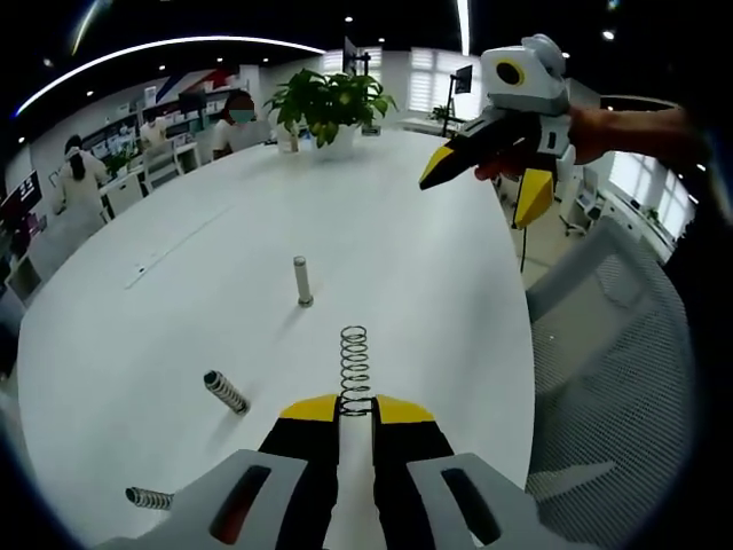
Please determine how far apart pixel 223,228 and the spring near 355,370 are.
About 35.8 cm apart.
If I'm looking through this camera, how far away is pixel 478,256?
33.9 cm.
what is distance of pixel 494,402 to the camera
Roughly 17.6 cm.
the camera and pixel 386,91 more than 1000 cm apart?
No
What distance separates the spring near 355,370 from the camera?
20.4 cm.
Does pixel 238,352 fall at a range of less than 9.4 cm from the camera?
No
